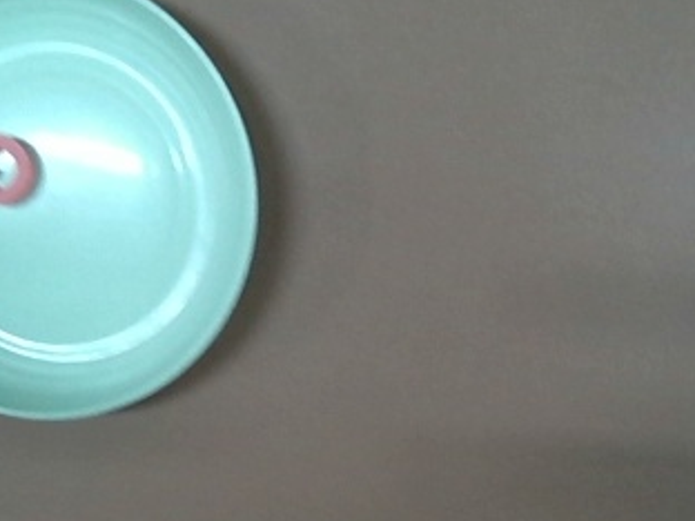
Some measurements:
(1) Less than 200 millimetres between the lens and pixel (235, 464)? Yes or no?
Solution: no
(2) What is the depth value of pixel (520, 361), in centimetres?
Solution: 39.9 centimetres
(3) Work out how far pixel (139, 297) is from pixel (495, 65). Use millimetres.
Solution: 193 millimetres
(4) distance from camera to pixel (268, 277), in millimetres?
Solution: 404 millimetres
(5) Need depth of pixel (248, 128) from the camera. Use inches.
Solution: 15.8 inches
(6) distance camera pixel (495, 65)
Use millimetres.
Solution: 391 millimetres
